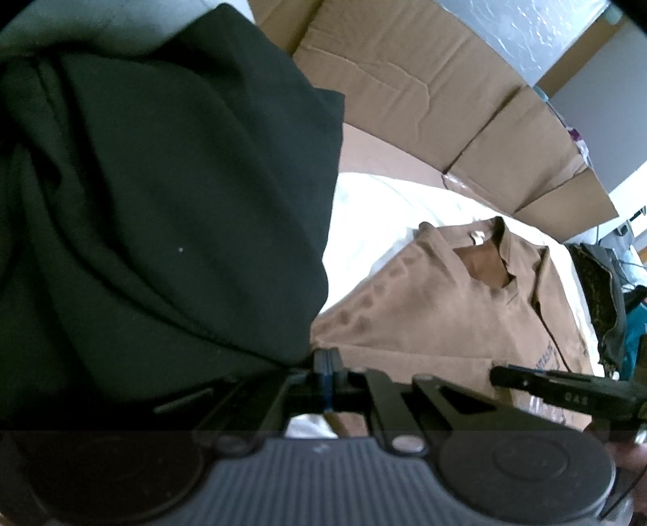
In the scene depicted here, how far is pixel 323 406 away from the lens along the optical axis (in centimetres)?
9.9

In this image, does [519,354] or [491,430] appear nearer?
[491,430]

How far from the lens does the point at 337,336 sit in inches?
8.50

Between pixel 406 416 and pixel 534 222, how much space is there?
27.15 inches

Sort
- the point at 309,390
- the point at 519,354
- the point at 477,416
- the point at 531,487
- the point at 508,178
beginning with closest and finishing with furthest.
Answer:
1. the point at 531,487
2. the point at 477,416
3. the point at 309,390
4. the point at 519,354
5. the point at 508,178

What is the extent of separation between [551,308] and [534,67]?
0.379 meters

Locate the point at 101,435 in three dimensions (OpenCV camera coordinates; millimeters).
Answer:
(-52, 36, 49)

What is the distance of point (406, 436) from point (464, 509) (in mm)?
23

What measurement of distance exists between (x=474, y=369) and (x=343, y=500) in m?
0.243

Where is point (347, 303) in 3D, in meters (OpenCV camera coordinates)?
(0.019, 0.017, 0.235)

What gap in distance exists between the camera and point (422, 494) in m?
0.042

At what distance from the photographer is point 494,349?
0.879ft

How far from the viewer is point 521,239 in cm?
42.7

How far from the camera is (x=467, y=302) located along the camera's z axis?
0.891ft

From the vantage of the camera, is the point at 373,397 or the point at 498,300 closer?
the point at 373,397

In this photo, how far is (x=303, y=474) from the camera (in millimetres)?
48

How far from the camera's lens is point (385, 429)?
64 mm
